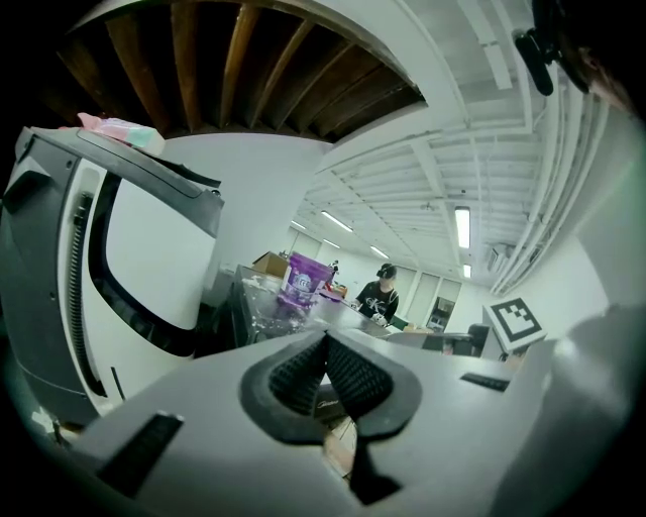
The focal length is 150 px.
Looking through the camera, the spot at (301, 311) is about 0.46 metres away.
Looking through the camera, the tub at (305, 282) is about 0.49 metres away.
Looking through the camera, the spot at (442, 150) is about 1.22 metres away.
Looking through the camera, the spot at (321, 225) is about 5.11 metres away.
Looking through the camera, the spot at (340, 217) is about 4.40 metres away.
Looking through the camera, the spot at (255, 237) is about 1.53 metres away.
